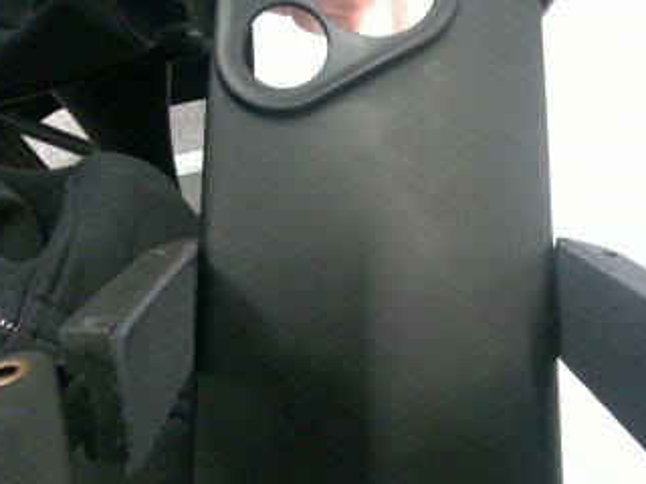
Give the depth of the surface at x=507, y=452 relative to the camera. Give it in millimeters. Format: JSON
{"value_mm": 78}
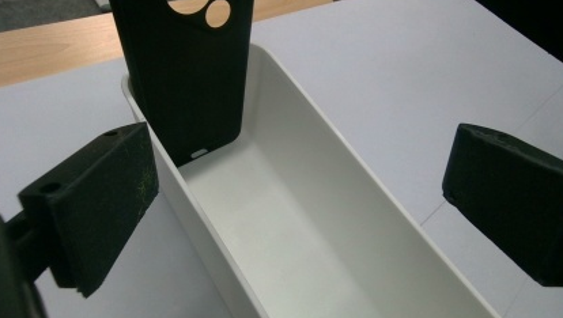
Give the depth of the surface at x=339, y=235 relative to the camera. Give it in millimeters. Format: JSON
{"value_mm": 215}
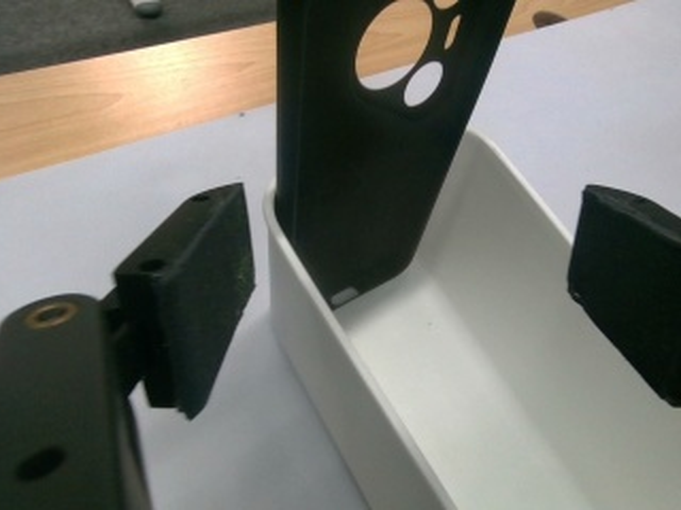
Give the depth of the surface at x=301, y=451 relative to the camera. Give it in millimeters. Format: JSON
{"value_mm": 200}
